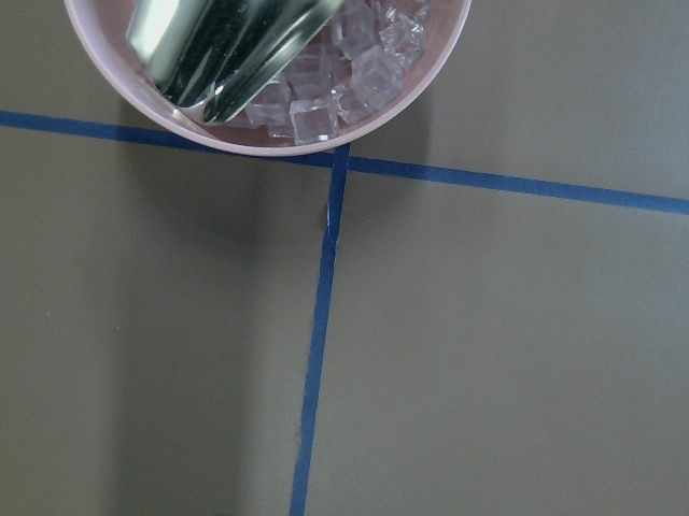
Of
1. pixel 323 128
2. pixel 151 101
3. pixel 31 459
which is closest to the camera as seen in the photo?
pixel 151 101

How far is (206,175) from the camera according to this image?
0.332 m

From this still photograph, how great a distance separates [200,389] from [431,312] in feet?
0.538

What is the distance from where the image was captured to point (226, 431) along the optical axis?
1.102ft

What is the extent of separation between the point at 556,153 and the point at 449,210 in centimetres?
8.3

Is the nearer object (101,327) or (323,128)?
(323,128)

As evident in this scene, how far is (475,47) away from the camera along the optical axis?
33.8 centimetres

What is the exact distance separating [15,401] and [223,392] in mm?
137

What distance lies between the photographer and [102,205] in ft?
1.081

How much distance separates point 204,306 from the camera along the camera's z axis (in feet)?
1.094

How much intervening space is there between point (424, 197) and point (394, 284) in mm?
63

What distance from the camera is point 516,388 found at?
13.53 inches

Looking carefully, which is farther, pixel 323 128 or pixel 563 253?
pixel 563 253

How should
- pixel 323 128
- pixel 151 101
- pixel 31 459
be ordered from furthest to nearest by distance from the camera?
1. pixel 31 459
2. pixel 323 128
3. pixel 151 101

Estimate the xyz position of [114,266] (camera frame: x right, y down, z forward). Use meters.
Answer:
(-0.154, 0.006, 0.331)

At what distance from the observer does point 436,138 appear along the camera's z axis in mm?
338

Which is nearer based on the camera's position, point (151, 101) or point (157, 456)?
point (151, 101)

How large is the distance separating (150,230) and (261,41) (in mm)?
146

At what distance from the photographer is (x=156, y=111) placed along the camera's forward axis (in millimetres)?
249

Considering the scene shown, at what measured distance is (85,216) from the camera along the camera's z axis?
0.329m

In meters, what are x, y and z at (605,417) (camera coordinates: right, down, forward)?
(0.181, 0.113, 0.347)

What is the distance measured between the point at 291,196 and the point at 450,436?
198 mm

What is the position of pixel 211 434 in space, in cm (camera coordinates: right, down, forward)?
(-9.1, 12.1, 33.6)
